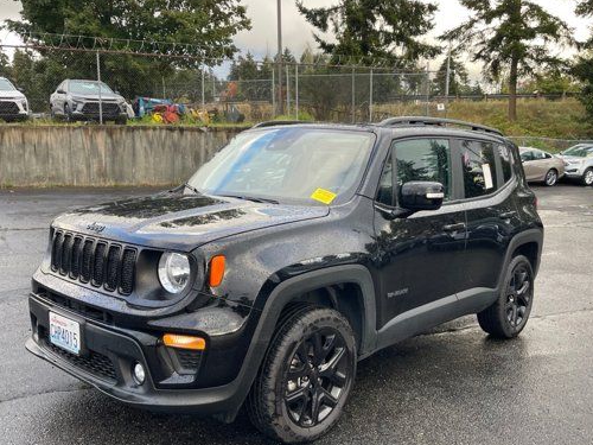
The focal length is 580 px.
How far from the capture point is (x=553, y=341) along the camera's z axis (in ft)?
17.2

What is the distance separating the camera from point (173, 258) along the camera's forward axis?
285 cm

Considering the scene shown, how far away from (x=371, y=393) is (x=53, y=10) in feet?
101

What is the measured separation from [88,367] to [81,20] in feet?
96.7

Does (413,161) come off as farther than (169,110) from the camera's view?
No

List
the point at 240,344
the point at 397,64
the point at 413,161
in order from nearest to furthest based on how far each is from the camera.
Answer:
the point at 240,344 → the point at 413,161 → the point at 397,64

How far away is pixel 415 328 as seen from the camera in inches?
156

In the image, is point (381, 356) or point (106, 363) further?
point (381, 356)

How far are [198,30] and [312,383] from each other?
30.2 metres

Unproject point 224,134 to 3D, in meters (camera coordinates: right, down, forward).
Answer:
(-2.39, -2.91, 19.49)

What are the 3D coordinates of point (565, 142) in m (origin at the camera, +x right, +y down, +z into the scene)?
(14.60, -4.31, 32.26)

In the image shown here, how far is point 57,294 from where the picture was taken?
3224 millimetres

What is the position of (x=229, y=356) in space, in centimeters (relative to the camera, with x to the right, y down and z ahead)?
(-33, 65, 282)

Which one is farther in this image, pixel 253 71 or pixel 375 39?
pixel 375 39

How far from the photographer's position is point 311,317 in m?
3.20

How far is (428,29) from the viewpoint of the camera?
35465 mm

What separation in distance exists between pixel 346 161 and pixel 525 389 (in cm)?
207

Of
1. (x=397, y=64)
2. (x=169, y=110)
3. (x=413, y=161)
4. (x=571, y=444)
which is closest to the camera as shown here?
(x=571, y=444)

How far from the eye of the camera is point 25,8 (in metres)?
29.5

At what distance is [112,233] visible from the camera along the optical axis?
3055 millimetres

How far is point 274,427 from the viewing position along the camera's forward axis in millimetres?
3068

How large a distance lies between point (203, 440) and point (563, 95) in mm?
46379

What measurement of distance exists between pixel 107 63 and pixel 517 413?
18813 mm
